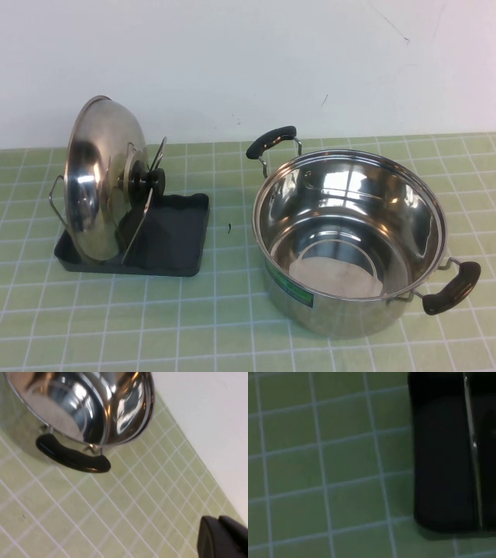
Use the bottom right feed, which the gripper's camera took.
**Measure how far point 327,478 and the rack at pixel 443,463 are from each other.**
10.3cm

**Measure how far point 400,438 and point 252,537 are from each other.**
15.5cm

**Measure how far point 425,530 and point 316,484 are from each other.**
10.6cm

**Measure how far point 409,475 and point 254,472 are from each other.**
13.9cm

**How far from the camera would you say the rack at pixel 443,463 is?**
47.9cm

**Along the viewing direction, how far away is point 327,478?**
48.6cm

